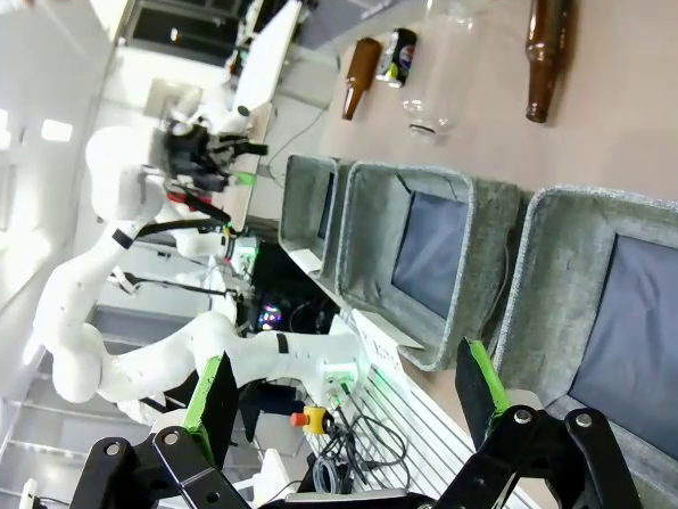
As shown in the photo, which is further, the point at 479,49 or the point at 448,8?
the point at 448,8

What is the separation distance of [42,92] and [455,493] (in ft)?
14.450

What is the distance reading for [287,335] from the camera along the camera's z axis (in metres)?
0.986

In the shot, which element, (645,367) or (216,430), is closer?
(216,430)

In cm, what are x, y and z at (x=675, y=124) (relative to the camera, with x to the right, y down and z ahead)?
(31.4, -12.2, 27.9)

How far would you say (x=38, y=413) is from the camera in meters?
2.875

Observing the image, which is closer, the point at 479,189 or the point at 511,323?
the point at 511,323

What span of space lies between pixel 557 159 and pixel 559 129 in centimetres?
3.8

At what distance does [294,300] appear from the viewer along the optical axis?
2.547 meters

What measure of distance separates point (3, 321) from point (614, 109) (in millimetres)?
4179

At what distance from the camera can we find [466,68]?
577mm

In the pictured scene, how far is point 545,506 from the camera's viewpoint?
1.129 feet

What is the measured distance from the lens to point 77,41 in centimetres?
349.1

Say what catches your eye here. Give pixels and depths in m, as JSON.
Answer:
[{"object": "small can", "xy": [399, 57], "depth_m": 0.726}, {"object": "CAN basket", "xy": [557, 265], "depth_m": 0.348}]

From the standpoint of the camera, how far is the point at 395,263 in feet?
2.204

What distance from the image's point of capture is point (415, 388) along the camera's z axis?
56.9 centimetres

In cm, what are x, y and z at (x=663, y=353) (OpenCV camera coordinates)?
(28.1, 8.3, 27.0)

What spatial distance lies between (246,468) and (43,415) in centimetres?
197.5
